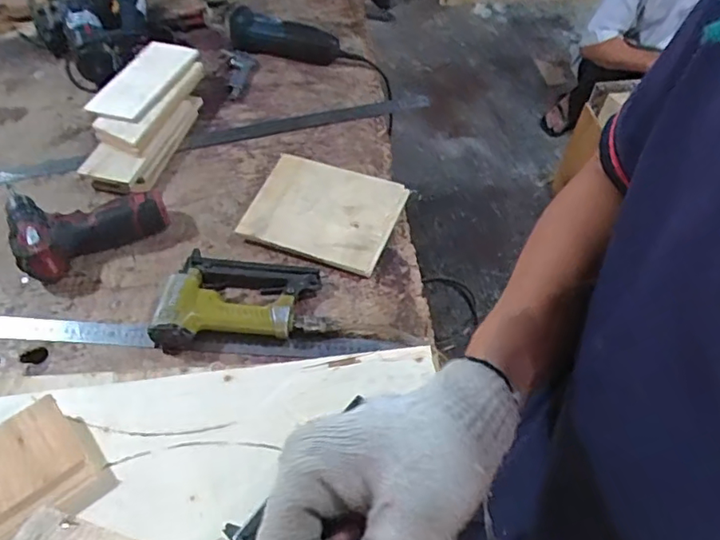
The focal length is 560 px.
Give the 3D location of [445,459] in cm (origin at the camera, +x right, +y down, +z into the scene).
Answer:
(3.8, 8.5, 24.8)

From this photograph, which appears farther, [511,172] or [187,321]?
[511,172]

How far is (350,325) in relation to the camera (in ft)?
2.336

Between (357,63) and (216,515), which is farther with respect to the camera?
(357,63)

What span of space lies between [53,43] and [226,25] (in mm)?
339

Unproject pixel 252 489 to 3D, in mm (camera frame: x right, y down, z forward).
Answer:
(-110, 225, 571)

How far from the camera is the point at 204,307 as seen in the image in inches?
27.52

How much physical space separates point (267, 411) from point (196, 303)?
173 millimetres

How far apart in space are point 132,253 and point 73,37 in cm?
52.5

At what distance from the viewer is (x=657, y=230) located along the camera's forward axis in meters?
0.278

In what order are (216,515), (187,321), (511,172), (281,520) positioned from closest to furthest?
(281,520), (216,515), (187,321), (511,172)

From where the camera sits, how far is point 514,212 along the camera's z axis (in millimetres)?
1778

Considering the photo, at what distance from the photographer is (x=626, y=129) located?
1.210 ft

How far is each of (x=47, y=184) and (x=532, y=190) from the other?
1410mm

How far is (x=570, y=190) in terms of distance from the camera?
1.364 ft

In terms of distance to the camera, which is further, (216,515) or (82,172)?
(82,172)

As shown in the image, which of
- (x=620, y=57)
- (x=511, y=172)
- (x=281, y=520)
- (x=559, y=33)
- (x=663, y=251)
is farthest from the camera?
(x=559, y=33)

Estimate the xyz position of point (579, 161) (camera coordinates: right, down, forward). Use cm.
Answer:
(61.1, -30.2, 154.8)

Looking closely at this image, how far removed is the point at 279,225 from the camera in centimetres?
78.3

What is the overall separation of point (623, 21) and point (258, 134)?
3.856 ft

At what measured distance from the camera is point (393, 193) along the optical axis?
0.825 meters

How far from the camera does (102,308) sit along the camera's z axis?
0.737m

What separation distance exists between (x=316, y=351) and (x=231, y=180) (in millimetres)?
328
